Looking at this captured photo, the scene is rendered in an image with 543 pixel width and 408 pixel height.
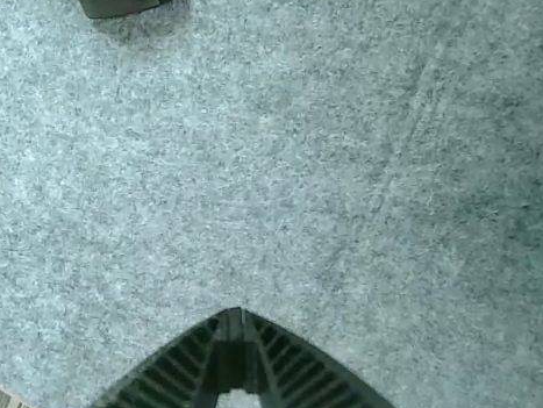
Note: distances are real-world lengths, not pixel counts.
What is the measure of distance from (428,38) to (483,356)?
14.7 centimetres

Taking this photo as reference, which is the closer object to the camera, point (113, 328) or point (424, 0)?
point (424, 0)

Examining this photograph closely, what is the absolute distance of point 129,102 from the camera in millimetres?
278

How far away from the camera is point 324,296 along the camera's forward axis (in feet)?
0.833

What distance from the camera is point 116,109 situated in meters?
0.279

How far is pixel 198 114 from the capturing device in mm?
270

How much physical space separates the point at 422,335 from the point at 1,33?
0.272 metres

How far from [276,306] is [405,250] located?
0.225ft

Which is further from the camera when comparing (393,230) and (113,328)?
(113,328)

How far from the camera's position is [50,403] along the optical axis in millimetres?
285

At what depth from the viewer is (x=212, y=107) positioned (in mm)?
268

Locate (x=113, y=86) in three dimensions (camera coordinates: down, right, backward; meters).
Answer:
(-0.061, -0.083, -0.280)

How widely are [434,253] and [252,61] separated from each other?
0.421 ft

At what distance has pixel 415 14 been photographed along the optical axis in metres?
0.247

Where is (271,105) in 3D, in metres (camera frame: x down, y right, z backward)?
(-0.048, 0.000, -0.261)

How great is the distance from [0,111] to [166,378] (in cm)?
24.4

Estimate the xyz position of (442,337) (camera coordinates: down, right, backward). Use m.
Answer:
(0.062, 0.079, -0.239)

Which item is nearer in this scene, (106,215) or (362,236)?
(362,236)

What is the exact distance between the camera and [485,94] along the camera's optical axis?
0.240m

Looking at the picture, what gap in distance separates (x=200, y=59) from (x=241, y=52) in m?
0.021

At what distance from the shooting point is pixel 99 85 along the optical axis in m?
0.282
